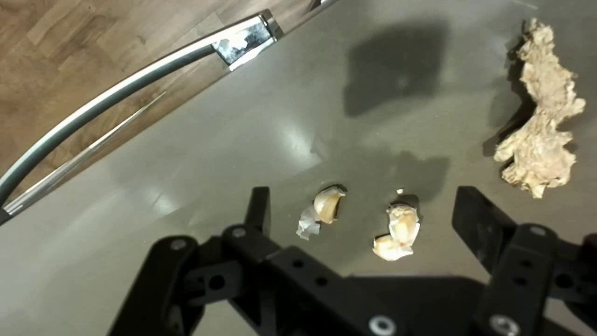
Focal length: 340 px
* **real length of the pale garlic clove at column 328, row 197:** 3 centimeters
* **the pale garlic clove at column 328, row 197 real width:** 2 centimeters
* **the pale garlic clove at column 328, row 197 camera range:** 26 centimeters
